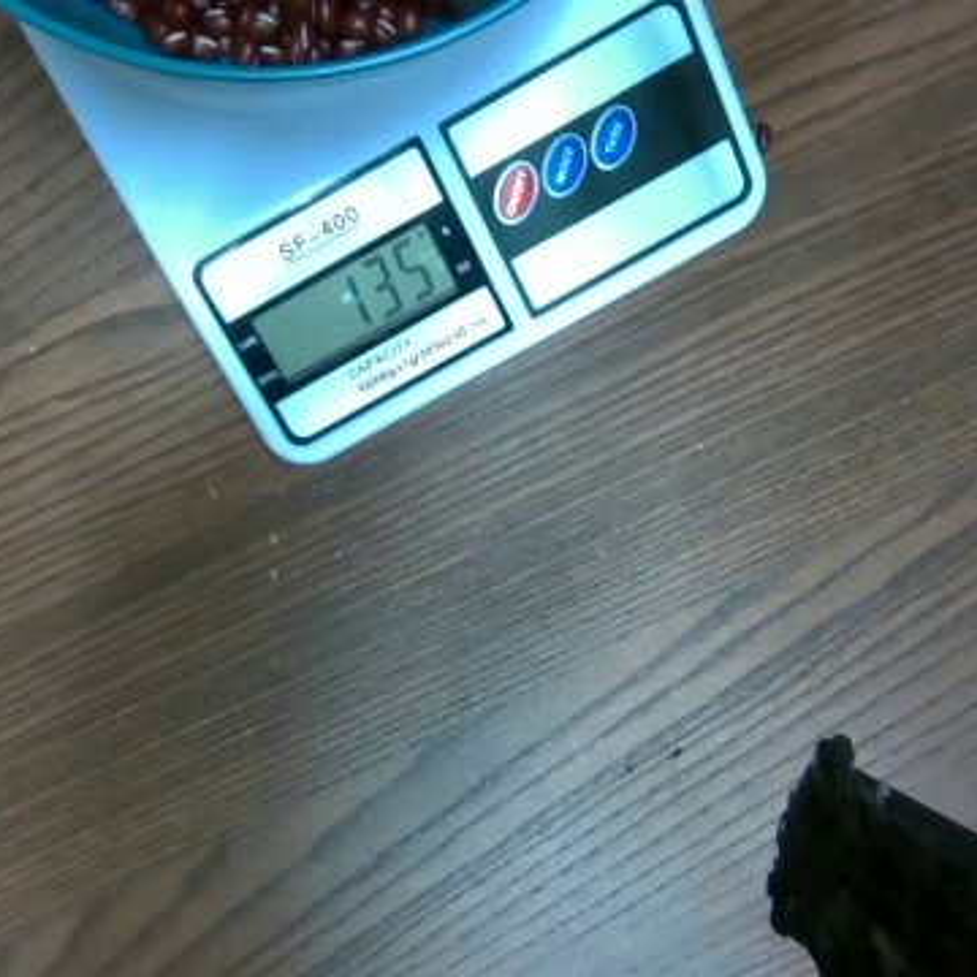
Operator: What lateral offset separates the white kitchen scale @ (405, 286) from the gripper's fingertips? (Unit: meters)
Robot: right 0.006m
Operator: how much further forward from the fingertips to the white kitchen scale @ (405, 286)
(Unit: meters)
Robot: 0.164m
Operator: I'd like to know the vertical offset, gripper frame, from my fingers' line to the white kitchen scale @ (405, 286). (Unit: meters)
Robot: up 0.018m
